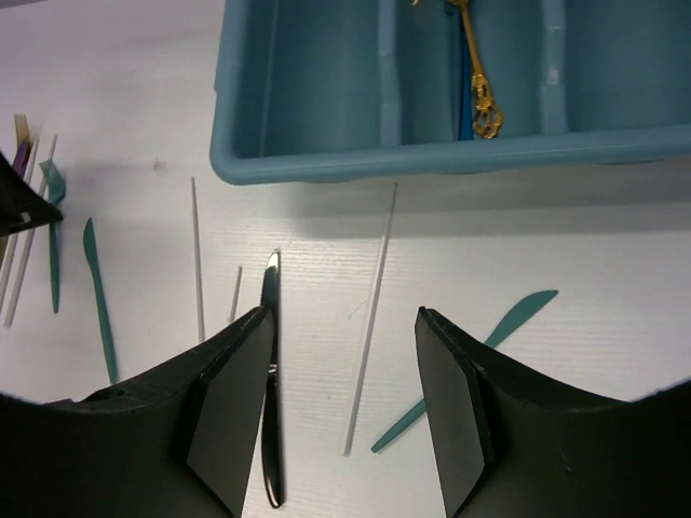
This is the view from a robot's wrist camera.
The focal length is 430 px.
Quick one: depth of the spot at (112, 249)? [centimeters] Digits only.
44.9
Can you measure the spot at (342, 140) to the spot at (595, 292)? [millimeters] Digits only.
242
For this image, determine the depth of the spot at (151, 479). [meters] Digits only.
0.063
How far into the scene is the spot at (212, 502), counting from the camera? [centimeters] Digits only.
8.6
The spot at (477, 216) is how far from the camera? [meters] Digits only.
0.354
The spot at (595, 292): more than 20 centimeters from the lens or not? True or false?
True.
